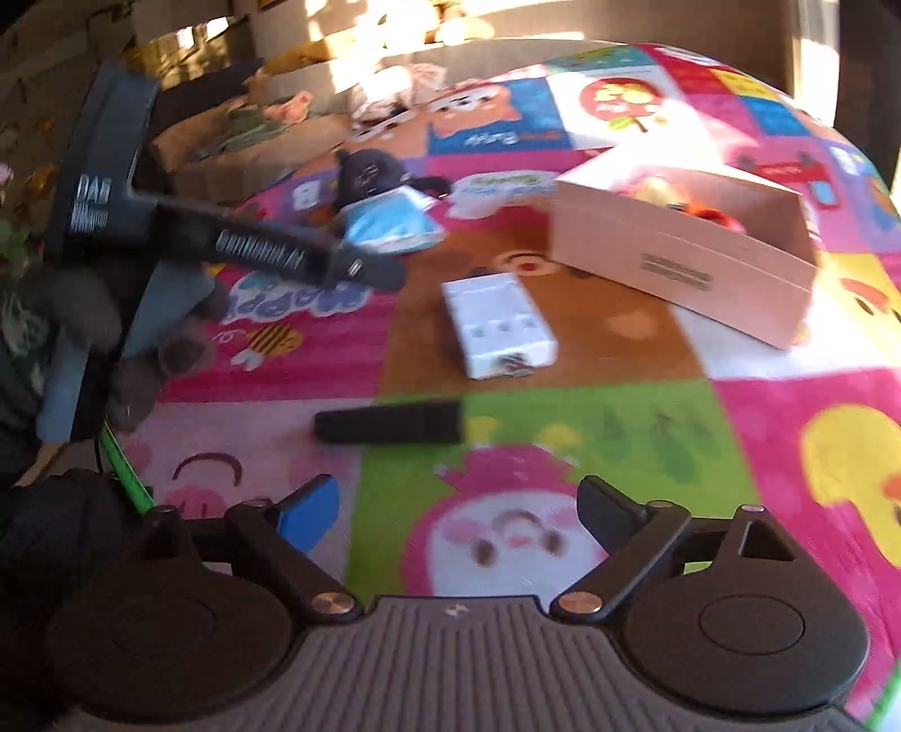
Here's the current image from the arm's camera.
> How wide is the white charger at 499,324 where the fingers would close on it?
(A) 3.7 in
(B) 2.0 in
(B) 2.0 in
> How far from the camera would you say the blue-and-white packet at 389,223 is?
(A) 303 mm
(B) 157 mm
(A) 303 mm
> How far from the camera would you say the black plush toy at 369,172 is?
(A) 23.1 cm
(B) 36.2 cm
(B) 36.2 cm
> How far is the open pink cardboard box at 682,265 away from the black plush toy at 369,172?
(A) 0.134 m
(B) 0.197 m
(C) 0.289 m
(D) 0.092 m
(C) 0.289 m
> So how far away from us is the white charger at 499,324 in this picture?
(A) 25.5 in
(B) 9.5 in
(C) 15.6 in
(B) 9.5 in
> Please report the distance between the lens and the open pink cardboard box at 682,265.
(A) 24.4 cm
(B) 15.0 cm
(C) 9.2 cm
(A) 24.4 cm
